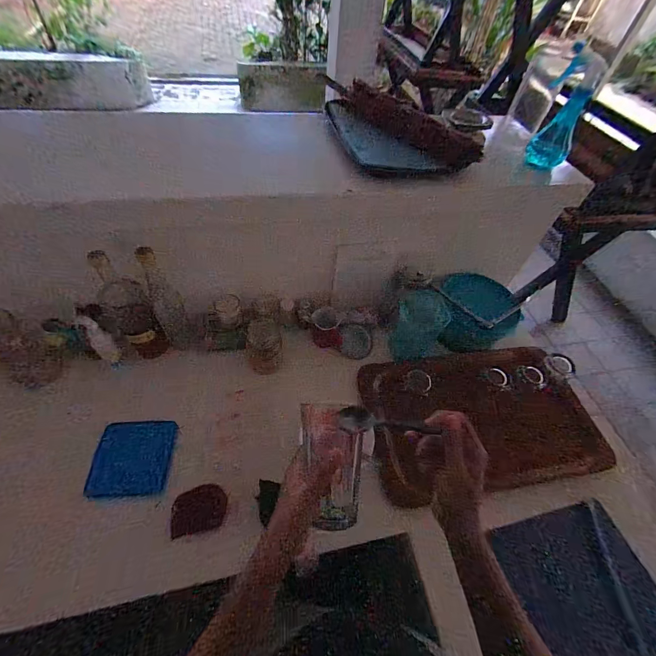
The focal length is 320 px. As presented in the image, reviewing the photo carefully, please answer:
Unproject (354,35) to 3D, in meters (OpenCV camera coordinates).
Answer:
(0.165, -1.834, 2.021)

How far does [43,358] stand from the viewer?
643mm

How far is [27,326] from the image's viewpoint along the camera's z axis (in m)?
0.632

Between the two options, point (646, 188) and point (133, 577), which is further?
point (646, 188)

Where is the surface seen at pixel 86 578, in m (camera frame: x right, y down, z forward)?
(-0.401, 0.417, 0.535)

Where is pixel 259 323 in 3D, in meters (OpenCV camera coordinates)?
(-0.168, -0.011, 0.791)

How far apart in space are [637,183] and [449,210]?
1.178m

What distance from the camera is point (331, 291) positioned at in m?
0.810

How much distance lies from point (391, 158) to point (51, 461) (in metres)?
0.913

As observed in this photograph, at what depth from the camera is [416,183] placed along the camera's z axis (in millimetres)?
715

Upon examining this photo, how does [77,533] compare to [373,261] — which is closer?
[77,533]

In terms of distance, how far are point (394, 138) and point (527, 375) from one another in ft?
1.909

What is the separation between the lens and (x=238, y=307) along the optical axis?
0.764 metres

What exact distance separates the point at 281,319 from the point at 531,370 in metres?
0.567

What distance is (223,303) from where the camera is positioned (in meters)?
0.751

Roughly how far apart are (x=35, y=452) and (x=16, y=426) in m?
0.058

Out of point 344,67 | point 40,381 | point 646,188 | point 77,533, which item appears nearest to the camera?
point 77,533

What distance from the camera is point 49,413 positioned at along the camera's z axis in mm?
621

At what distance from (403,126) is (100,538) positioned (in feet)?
3.245

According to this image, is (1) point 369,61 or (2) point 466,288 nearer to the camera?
(2) point 466,288

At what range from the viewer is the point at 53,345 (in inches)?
25.99

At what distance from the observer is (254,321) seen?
78.7 centimetres

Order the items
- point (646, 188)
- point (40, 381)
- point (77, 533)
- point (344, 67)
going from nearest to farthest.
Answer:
point (77, 533) < point (40, 381) < point (646, 188) < point (344, 67)
